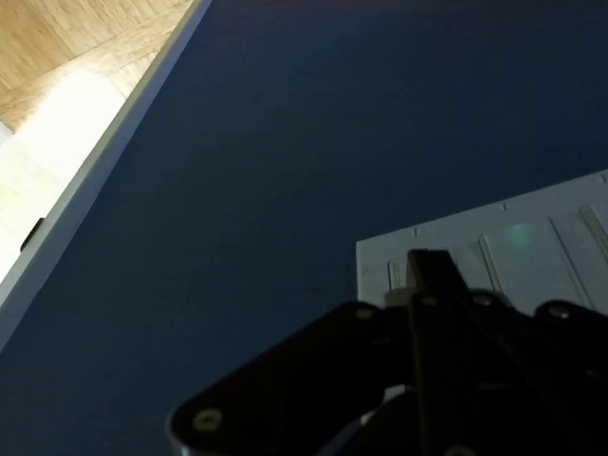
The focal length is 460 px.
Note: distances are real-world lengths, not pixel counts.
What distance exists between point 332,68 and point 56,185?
1.544 m

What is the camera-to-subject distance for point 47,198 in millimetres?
1759

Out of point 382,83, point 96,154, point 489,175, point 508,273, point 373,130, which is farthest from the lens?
point 96,154

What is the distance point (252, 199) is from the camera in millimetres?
350

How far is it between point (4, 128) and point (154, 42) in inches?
24.89

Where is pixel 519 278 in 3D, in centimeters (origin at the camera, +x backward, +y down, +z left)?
(-19.3, 2.2, -9.3)

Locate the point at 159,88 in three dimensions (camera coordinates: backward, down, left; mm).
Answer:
(-697, -202, 207)

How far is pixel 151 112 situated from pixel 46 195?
4.346 ft

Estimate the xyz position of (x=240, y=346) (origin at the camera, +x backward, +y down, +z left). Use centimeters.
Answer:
(-25.0, 6.3, 3.3)

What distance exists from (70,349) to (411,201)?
0.247 meters

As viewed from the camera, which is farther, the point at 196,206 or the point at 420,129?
the point at 196,206

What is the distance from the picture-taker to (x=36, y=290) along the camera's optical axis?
41.3 centimetres

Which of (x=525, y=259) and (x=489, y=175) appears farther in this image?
(x=489, y=175)

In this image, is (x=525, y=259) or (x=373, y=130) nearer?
(x=525, y=259)

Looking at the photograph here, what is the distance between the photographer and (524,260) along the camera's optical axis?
19.8cm

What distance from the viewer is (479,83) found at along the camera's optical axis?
1.034ft

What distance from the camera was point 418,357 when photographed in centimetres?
9.4

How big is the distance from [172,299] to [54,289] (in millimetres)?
150

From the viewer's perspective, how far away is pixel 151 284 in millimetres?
335

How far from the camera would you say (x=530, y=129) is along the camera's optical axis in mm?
258

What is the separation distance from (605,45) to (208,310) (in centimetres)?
29.7

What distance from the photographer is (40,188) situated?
1733 millimetres

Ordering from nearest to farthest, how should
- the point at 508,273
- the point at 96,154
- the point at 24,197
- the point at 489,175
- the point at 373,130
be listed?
the point at 508,273 → the point at 489,175 → the point at 373,130 → the point at 96,154 → the point at 24,197
